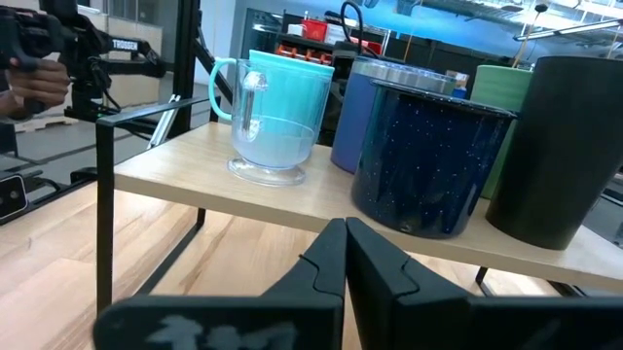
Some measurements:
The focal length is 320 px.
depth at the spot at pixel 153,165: 23.0 centimetres.
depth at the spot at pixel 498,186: 25.5 centimetres.
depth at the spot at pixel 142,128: 76.8 centimetres.
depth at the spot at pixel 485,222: 25.8 centimetres.
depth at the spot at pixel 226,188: 22.1 centimetres.
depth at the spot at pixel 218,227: 44.0 centimetres.
